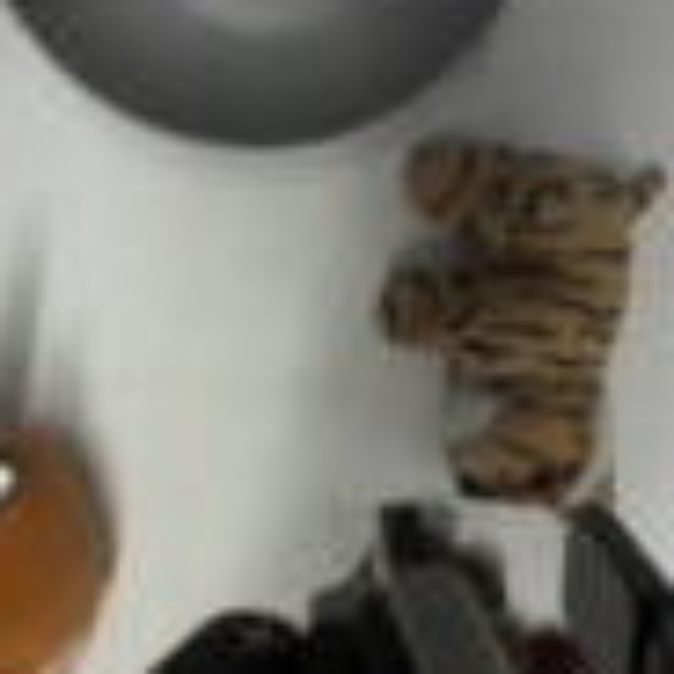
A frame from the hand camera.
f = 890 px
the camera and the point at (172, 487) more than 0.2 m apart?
Yep

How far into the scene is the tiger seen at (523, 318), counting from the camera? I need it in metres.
0.313

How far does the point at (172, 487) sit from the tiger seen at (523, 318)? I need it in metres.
0.161

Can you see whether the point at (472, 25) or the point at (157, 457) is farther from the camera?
point at (157, 457)

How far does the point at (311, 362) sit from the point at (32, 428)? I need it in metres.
0.118

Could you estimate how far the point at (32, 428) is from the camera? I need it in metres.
0.362

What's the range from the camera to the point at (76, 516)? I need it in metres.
0.330

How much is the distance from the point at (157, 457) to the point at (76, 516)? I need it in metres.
0.046

